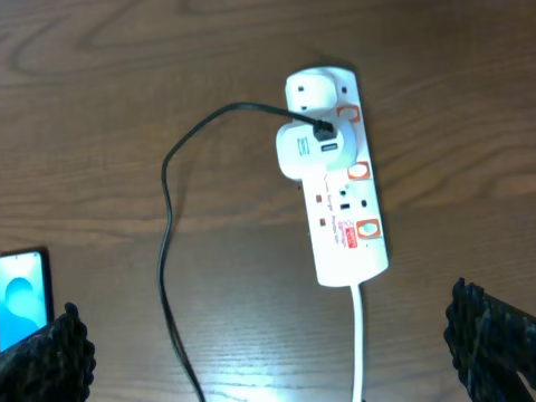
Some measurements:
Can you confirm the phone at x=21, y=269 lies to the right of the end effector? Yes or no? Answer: no
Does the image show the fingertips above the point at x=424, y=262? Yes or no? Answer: No.
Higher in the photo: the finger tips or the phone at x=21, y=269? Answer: In the photo, the phone at x=21, y=269 appears higher than the finger tips.
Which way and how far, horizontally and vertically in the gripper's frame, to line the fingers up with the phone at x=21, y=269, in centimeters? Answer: It's 28 centimeters left and 18 centimeters down in the gripper's frame.
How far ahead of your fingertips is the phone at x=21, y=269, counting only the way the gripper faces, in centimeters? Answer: About 28 centimeters along the axis.
